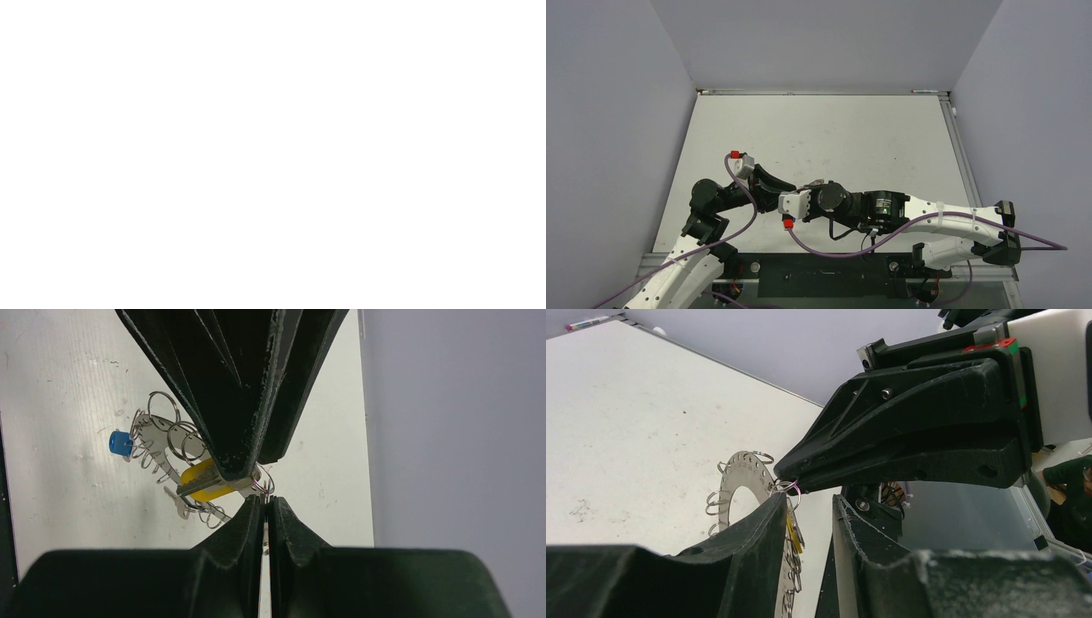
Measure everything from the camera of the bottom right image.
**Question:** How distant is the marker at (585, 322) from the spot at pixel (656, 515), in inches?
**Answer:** Approximately 24.8 in.

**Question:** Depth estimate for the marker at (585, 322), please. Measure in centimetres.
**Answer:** 70.8 cm.

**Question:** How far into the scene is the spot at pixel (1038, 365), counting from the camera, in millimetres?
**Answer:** The camera is 112 mm from the spot at pixel (1038, 365).

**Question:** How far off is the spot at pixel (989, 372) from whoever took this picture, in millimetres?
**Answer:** 104 mm.

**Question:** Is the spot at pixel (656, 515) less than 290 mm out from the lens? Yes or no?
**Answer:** no

